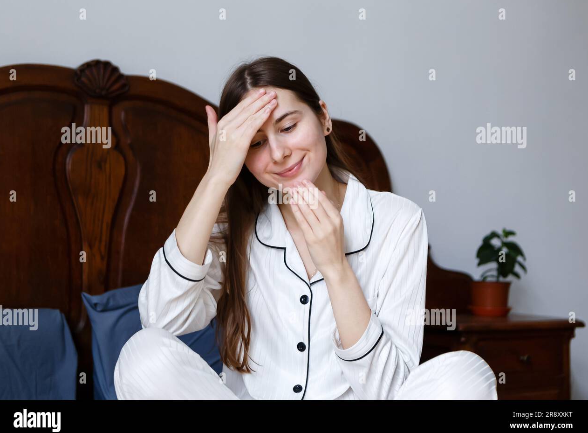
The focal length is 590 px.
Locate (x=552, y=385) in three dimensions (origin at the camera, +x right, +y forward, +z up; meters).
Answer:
(0.90, 2.04, -0.59)

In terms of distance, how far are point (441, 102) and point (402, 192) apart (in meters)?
0.43

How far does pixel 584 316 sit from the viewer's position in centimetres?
269

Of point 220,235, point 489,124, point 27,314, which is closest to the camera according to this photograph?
point 220,235

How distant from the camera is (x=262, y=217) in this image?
4.72 ft

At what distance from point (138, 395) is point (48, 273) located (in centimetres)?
82

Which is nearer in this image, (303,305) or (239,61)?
(303,305)

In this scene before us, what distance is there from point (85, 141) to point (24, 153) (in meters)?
0.17

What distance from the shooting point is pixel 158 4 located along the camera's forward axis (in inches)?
78.0

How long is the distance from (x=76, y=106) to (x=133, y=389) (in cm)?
107

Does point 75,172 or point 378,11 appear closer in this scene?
point 75,172

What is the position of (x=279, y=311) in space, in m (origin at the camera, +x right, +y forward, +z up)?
(-0.03, 1.31, -0.21)

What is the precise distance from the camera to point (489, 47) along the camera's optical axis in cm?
255

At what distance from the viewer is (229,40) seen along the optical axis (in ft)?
6.82

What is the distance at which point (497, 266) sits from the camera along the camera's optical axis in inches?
87.8

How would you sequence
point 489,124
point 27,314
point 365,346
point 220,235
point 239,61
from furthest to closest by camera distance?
point 489,124 → point 239,61 → point 27,314 → point 220,235 → point 365,346

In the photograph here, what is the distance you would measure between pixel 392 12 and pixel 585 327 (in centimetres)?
166

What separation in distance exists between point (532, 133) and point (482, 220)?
485mm

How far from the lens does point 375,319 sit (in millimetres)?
1132

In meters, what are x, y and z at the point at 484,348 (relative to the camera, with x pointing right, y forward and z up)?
(0.63, 1.93, -0.43)

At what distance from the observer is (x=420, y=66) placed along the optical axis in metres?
2.40

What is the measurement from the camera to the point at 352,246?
1.33m
